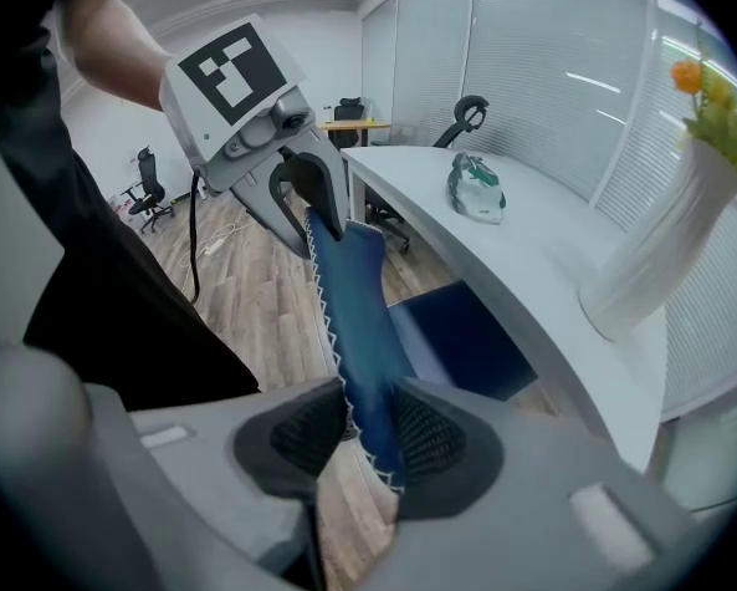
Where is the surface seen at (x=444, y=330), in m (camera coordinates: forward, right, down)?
(0.469, 0.200, 0.093)

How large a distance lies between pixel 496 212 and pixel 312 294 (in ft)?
3.432

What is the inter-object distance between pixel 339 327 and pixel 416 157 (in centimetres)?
65.3

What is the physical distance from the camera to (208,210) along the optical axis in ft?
6.175

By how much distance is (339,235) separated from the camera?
0.193 meters

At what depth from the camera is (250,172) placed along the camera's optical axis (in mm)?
116

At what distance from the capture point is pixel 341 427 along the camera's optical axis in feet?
0.305

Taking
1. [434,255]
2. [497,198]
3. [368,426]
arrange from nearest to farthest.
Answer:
[368,426] < [497,198] < [434,255]

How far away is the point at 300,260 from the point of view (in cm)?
130.5

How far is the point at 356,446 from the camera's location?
0.662 metres

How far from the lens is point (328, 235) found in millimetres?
177

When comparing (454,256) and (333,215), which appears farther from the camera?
(454,256)

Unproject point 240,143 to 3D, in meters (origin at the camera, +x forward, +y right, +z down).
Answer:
(0.096, -0.093, -0.108)

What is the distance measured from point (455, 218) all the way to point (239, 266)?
1505 mm

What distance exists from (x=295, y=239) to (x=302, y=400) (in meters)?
0.136

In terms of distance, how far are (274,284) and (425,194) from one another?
3.713 ft

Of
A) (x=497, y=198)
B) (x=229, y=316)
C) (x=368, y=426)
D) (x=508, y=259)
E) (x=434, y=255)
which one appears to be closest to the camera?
(x=368, y=426)

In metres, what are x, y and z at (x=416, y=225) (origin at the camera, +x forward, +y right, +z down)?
(0.348, 0.096, -0.138)

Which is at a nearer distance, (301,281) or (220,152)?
(220,152)

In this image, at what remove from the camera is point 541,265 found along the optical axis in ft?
0.664

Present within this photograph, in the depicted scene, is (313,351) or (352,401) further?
(313,351)

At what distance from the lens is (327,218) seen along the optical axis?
183mm

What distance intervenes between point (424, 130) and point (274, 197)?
2008mm
